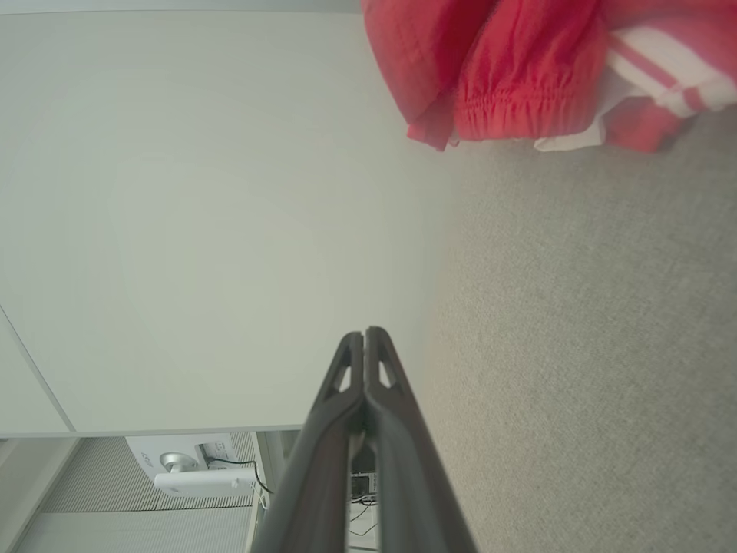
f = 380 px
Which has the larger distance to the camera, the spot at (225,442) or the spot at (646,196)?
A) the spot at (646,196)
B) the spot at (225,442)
B
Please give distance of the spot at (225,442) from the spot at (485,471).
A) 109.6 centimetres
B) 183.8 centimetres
A
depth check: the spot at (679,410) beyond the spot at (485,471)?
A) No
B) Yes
A
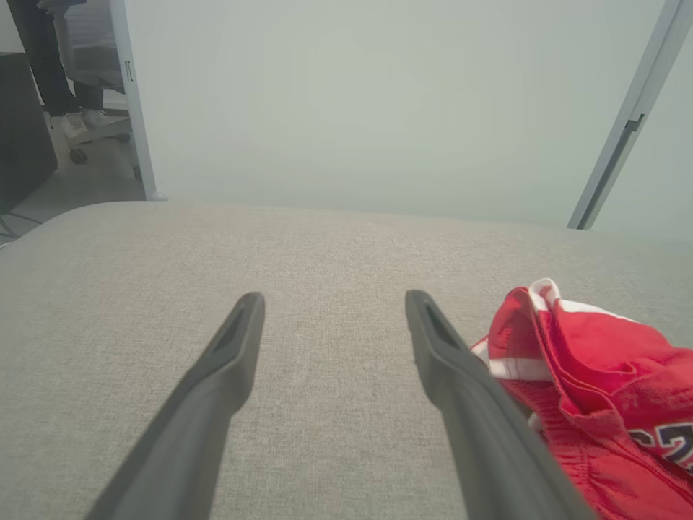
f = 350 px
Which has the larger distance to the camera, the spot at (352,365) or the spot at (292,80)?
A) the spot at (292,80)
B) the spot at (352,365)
A
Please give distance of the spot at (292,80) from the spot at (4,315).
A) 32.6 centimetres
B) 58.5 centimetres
B
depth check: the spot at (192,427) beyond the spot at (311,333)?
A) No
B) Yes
A
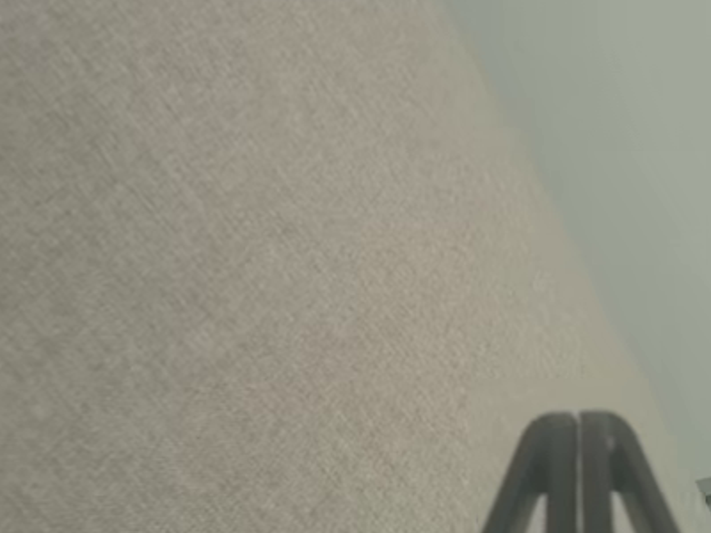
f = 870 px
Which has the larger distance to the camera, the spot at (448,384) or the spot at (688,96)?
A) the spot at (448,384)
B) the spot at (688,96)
B
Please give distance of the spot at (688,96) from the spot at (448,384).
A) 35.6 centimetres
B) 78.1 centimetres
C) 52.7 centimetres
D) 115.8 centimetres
C
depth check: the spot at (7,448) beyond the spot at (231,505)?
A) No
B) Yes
A
